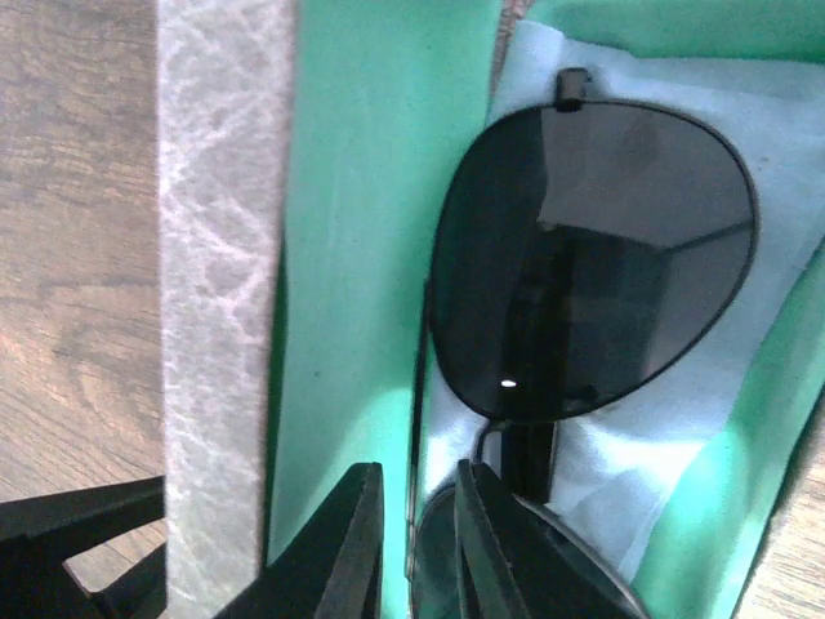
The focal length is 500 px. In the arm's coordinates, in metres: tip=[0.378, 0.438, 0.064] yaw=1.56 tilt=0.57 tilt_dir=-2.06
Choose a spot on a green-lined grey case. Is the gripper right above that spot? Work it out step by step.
Green-lined grey case: pixel (221, 258)
Going straight down, the gripper lands at: (469, 443)
Offset right in the picture: about -0.005 m
Offset up in the picture: about 0.047 m
Picture right, in the arm's axes = (cos(yaw), sin(yaw)) = (cos(1.56), sin(1.56)) = (0.011, 1.000)
Picture up, in the arm's axes = (-sin(yaw), cos(yaw)) = (-1.000, 0.011)
Move = offset right * picture right + offset up * picture up = -0.005 * (0.011, 1.000) + 0.047 * (-1.000, 0.011) = (-0.047, -0.004) m
Goal = tip + move = (0.378, 0.438) + (-0.047, -0.004) = (0.331, 0.434) m
Distance to move = sqrt((-0.047)^2 + (-0.004)^2) = 0.047 m
Lined up (within 0.02 m)? 0.047 >= 0.02, so no
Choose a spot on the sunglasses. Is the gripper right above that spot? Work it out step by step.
Sunglasses: pixel (593, 258)
Going straight down, the gripper lands at: (469, 443)
Offset right in the picture: about 0.025 m
Offset up in the picture: about 0.043 m
Picture right, in the arm's axes = (cos(yaw), sin(yaw)) = (cos(1.56), sin(1.56)) = (0.011, 1.000)
Picture up, in the arm's axes = (-sin(yaw), cos(yaw)) = (-1.000, 0.011)
Move = offset right * picture right + offset up * picture up = 0.025 * (0.011, 1.000) + 0.043 * (-1.000, 0.011) = (-0.043, 0.025) m
Goal = tip + move = (0.378, 0.438) + (-0.043, 0.025) = (0.335, 0.463) m
Distance to move = sqrt((-0.043)^2 + 0.025^2) = 0.050 m
Lined up (within 0.02 m)? 0.050 >= 0.02, so no
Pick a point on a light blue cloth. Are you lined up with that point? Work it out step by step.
Light blue cloth: pixel (673, 415)
Going straight down, the gripper lands at: (469, 443)
Offset right in the picture: about 0.040 m
Offset up in the picture: about 0.010 m
Picture right, in the arm's axes = (cos(yaw), sin(yaw)) = (cos(1.56), sin(1.56)) = (0.011, 1.000)
Picture up, in the arm's axes = (-sin(yaw), cos(yaw)) = (-1.000, 0.011)
Move = offset right * picture right + offset up * picture up = 0.040 * (0.011, 1.000) + 0.010 * (-1.000, 0.011) = (-0.010, 0.040) m
Goal = tip + move = (0.378, 0.438) + (-0.010, 0.040) = (0.368, 0.478) m
Distance to move = sqrt((-0.010)^2 + 0.040^2) = 0.041 m
Lined up (within 0.02 m)? 0.041 >= 0.02, so no
